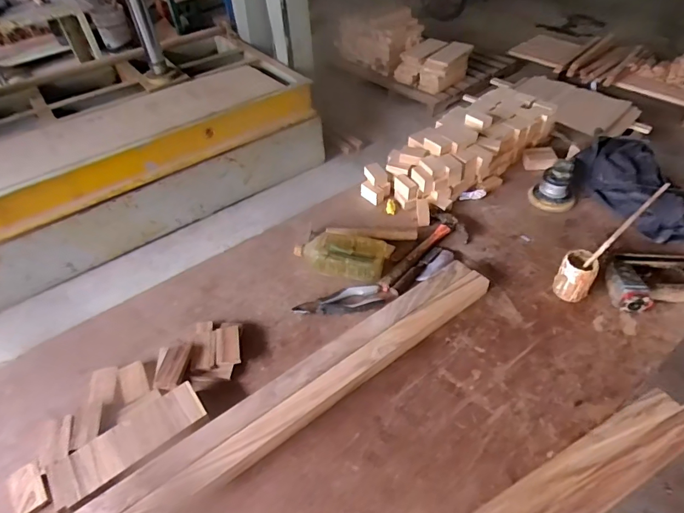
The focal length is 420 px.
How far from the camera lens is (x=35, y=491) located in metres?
0.678

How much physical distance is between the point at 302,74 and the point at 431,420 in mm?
2205

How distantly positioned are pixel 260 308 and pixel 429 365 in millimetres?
372

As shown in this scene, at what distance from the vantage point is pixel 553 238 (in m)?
1.044

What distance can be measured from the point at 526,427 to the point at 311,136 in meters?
2.067

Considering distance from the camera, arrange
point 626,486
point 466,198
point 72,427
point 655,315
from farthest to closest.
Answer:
1. point 466,198
2. point 655,315
3. point 72,427
4. point 626,486

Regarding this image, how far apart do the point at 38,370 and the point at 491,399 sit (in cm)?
88.2

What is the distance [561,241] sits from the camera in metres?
1.036

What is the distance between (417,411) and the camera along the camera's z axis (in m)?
0.758

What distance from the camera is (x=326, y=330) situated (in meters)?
0.898

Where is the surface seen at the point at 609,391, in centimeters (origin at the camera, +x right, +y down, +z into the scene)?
(48.1, 24.2, 76.2)

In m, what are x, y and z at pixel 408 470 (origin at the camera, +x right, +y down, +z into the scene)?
(0.108, 0.348, 0.690)

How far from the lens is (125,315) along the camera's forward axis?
93.9 centimetres

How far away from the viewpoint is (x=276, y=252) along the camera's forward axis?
1066 millimetres

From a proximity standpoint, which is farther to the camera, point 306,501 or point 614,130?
point 614,130

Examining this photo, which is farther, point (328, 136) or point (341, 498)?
point (328, 136)

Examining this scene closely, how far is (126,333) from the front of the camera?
2.989 ft

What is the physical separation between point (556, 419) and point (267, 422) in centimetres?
49.3

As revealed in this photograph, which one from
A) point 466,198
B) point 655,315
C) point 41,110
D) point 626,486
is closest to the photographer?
point 626,486

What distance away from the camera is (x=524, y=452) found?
2.276ft

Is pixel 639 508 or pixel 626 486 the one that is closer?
pixel 626 486

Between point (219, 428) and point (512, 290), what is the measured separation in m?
0.655

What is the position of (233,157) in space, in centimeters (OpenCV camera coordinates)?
(-57.8, -52.6, 225.4)
